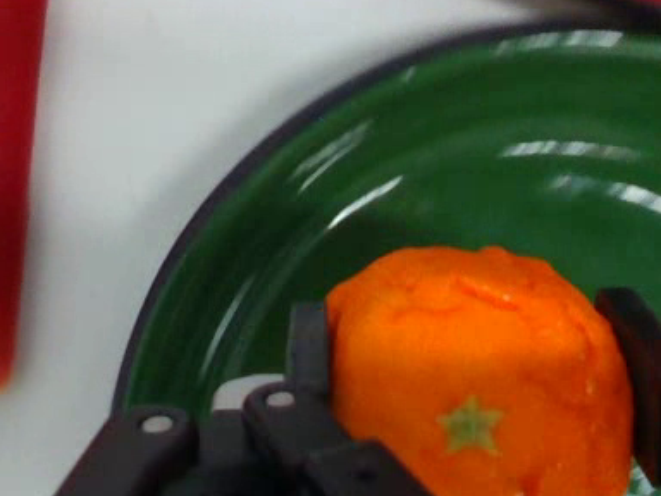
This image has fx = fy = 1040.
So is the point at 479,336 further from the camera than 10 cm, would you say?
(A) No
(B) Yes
B
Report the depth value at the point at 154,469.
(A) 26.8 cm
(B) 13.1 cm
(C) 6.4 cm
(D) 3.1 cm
B
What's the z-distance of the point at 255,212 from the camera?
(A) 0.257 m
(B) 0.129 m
A
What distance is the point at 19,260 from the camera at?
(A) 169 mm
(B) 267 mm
B
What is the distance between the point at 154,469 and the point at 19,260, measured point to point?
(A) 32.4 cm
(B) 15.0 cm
B
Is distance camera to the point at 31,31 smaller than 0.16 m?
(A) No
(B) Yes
A
